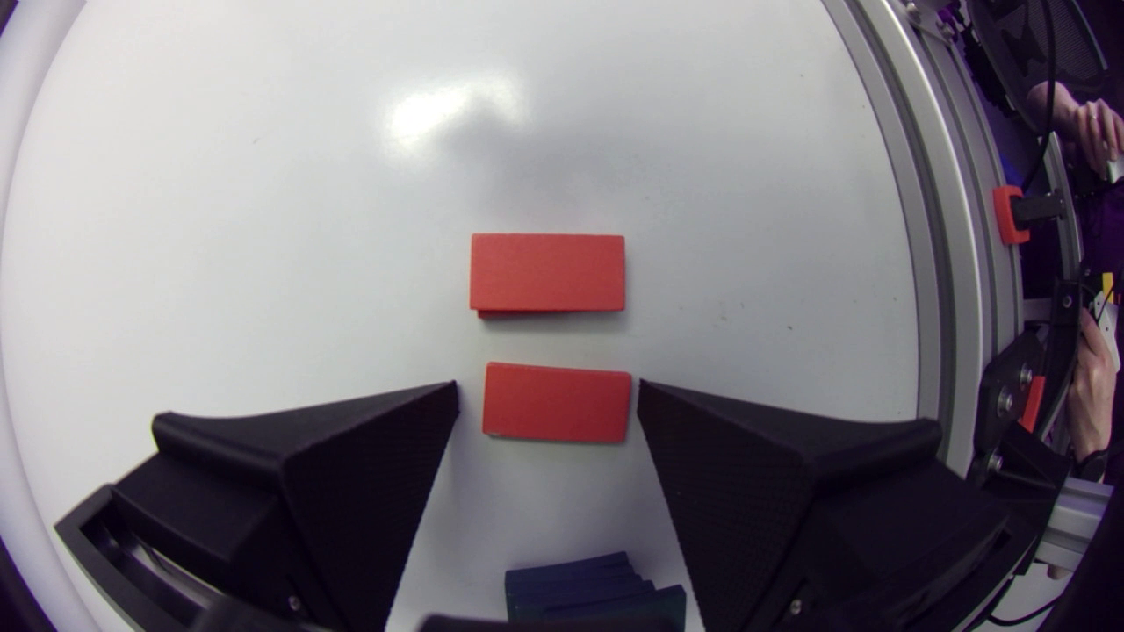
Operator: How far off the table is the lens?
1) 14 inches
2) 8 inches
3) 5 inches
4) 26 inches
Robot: 3
